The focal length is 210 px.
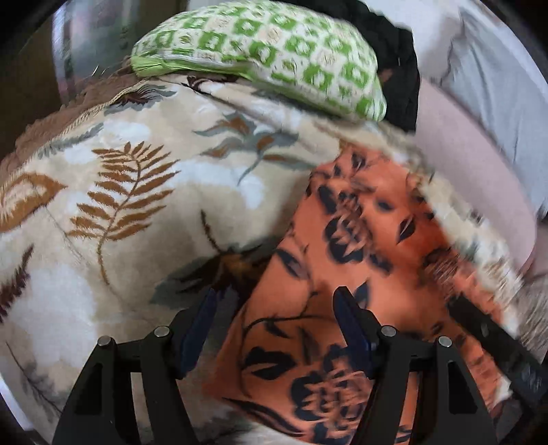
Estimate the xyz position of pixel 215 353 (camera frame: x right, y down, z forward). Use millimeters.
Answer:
(-39, 80, 123)

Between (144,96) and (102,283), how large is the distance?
0.33m

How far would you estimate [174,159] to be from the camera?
0.20 m

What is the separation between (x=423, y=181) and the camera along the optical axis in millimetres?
318

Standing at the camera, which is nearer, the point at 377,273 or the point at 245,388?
the point at 245,388

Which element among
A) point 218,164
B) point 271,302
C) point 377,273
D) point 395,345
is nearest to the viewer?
point 395,345

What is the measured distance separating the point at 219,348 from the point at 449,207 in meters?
0.46

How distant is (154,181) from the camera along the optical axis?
18.1cm

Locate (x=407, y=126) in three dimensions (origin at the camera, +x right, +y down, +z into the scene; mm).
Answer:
(276, -225, 325)

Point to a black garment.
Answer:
[400, 72]

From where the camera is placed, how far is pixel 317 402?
0.09 metres

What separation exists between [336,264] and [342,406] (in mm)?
97

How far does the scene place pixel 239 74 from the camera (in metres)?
0.29

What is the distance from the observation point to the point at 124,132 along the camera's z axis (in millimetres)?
209

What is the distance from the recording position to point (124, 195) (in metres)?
0.16

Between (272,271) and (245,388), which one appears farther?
(272,271)

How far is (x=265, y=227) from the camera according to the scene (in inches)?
7.24

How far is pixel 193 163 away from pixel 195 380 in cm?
19.9
